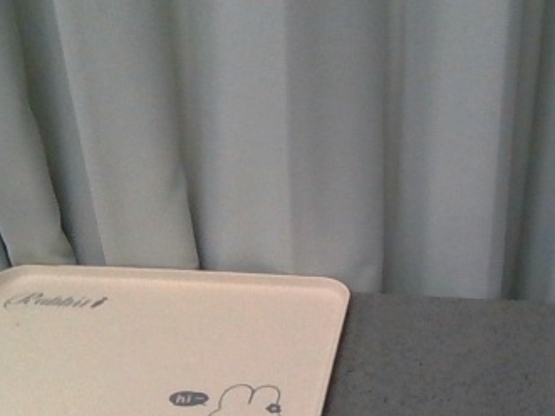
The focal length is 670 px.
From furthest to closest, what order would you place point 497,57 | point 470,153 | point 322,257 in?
point 322,257, point 470,153, point 497,57

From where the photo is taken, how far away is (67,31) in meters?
0.606

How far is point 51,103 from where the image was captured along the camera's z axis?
0.683 m

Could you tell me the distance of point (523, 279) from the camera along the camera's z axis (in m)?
0.683

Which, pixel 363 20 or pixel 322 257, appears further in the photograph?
pixel 322 257

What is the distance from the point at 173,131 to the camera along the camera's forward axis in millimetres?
661

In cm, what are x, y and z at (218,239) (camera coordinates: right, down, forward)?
(-6.0, 3.4, 71.4)

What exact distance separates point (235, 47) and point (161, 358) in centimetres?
28.1

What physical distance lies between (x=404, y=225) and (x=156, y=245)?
0.850ft

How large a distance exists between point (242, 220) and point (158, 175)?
0.302 ft

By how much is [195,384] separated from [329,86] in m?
0.284

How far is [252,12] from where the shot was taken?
1.921 feet

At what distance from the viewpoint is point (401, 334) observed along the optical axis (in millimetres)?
617

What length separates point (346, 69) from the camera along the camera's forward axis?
599 millimetres

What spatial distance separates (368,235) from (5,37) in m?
0.376

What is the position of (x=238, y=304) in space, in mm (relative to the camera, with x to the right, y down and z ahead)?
(-38, 98, 680)

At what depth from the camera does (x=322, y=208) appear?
2.165 feet

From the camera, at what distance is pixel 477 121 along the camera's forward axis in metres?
0.595

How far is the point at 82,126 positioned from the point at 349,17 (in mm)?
263

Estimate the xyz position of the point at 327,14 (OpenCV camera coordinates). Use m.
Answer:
(0.043, -0.160, 0.577)

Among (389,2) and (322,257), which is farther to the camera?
(322,257)

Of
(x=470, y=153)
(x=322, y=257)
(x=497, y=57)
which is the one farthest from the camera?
(x=322, y=257)

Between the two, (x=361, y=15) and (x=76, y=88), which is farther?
(x=76, y=88)
